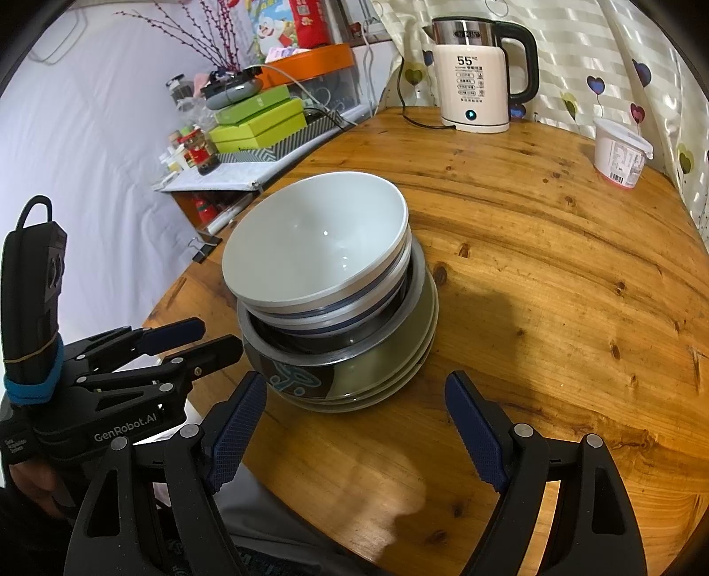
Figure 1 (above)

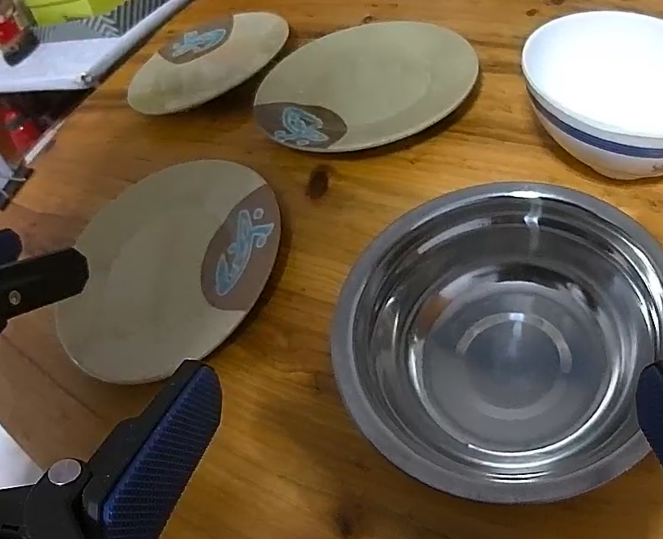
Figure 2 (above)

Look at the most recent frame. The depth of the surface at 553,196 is 18.6 cm.
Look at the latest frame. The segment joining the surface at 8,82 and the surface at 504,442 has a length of 82.1 cm.
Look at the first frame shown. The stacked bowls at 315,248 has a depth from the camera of 19.0 cm.
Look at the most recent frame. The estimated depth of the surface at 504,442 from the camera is 17.2 cm.
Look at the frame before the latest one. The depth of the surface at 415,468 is 14.5 cm.
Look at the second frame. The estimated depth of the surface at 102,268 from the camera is 28.6 cm.
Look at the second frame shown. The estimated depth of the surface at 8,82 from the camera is 63.1 cm.
